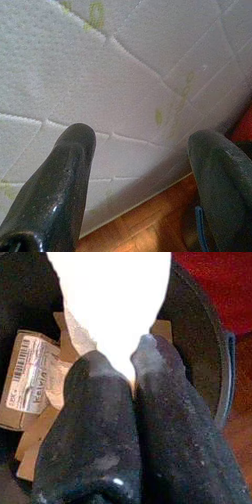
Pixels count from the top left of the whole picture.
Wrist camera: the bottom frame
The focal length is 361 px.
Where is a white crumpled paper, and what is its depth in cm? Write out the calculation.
Position in the image: (110, 261)
Opposite edges: (52, 265), (167, 282)
Apparent span = sqrt((167 - 52)^2 + (282 - 265)^2) = 116 px
Actual span: about 3.1 cm
Depth = focal length * actual span / apparent span = 361 * 3.1 / 116 = 9.6 cm
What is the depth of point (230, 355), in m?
0.338
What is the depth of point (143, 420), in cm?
6.6
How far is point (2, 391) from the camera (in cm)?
46.2
